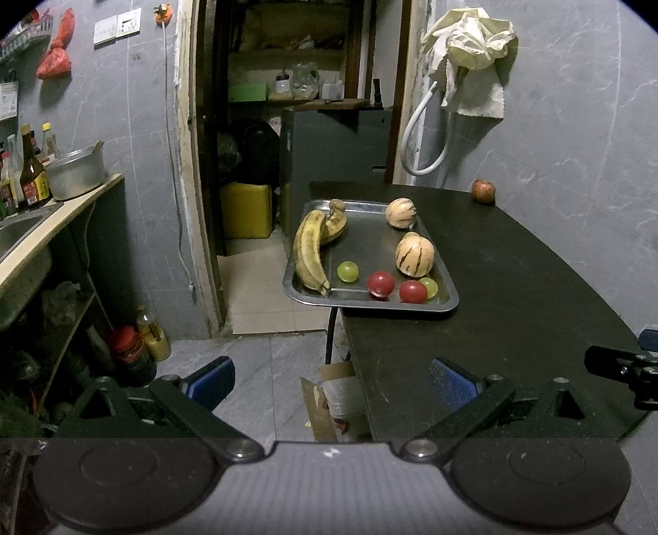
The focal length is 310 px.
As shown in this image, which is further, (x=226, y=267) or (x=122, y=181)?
(x=226, y=267)

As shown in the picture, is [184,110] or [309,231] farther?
[184,110]

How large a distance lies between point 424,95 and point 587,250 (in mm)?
685

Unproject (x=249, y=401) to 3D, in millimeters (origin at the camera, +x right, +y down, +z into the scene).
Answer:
(-307, 427, 1028)

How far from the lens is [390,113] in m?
1.213

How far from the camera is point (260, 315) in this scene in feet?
4.538

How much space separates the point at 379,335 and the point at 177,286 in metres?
1.003

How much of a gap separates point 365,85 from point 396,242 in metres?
1.809

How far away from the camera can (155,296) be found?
1.065 metres

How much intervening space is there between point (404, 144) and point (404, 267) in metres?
0.562

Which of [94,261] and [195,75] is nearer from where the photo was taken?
[195,75]

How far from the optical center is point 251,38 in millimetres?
1507

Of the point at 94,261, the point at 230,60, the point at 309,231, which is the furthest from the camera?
the point at 230,60

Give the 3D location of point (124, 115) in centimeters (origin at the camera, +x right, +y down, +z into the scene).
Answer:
(-64.6, -52.3, 67.3)

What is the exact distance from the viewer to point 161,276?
3.369ft

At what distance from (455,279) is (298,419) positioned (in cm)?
81.0

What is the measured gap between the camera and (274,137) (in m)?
1.671

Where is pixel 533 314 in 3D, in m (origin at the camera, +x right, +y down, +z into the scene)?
(0.271, 0.041, 0.347)

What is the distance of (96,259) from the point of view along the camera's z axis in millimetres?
897

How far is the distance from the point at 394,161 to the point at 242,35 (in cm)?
154.8

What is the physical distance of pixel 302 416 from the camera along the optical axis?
99.6 centimetres

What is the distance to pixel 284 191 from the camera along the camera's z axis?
1540mm

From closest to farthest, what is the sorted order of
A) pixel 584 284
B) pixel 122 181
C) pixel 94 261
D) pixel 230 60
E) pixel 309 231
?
1. pixel 309 231
2. pixel 584 284
3. pixel 122 181
4. pixel 94 261
5. pixel 230 60
